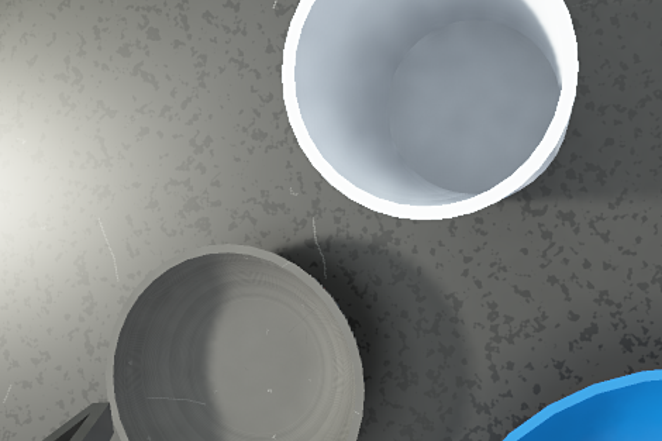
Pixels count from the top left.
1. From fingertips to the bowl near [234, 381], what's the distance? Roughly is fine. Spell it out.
one hundred ninety-eight millimetres
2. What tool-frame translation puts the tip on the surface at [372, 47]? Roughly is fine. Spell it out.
eighteen millimetres to the left, thirty millimetres up and one hundred forty-three millimetres forward
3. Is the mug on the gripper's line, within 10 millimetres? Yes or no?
no
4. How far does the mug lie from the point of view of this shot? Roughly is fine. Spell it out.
two hundred sixty-three millimetres
